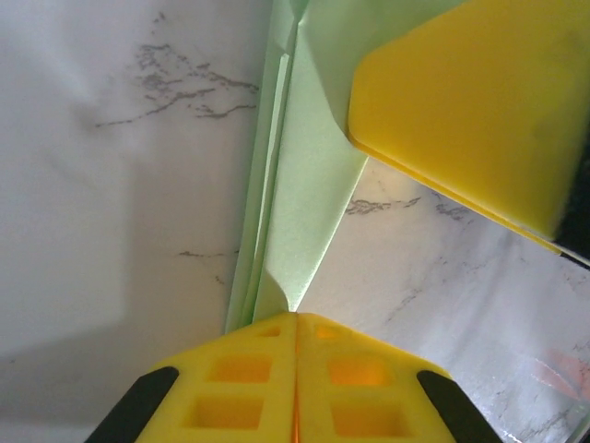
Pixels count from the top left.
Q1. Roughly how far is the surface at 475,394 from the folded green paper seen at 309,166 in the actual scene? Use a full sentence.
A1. In the real scene, the surface at 475,394 and the folded green paper seen at 309,166 are separated by 0.144 m, point to point.

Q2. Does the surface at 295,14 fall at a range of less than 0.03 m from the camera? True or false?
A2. False

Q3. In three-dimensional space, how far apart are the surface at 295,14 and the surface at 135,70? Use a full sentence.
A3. The 3D distance between the surface at 295,14 and the surface at 135,70 comes to 0.035 m.

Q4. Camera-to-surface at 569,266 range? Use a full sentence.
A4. The surface at 569,266 appears at a camera distance of 0.197 m.

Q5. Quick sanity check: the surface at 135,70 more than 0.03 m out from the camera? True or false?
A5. True

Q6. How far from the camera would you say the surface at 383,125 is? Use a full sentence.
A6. The z-distance from the camera to the surface at 383,125 is 0.061 m.

